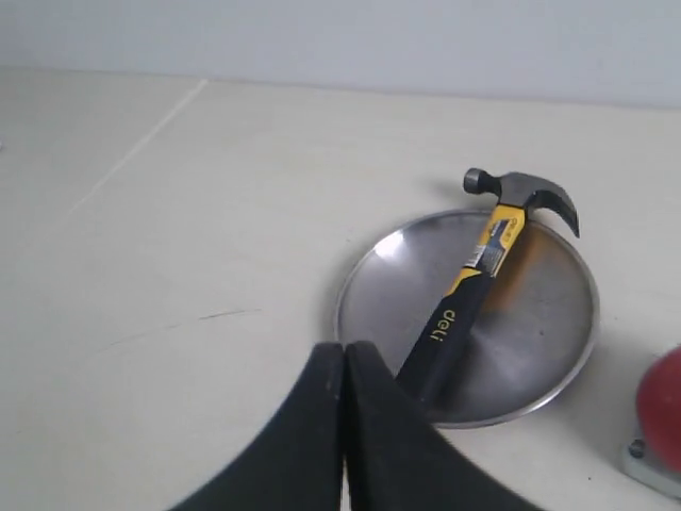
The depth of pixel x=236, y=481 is 0.067 m.
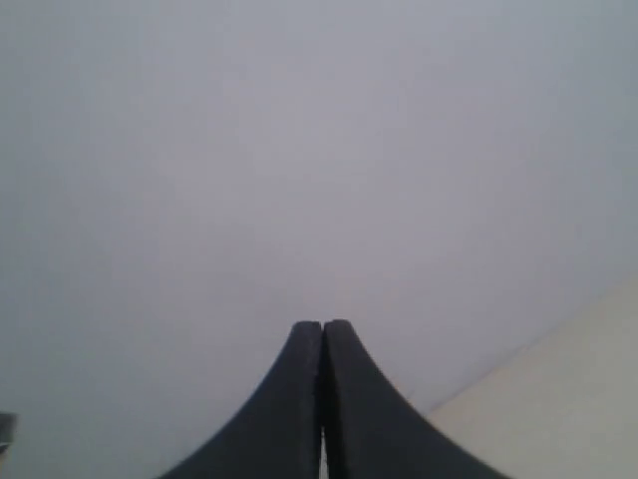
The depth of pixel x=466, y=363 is 0.577 m.
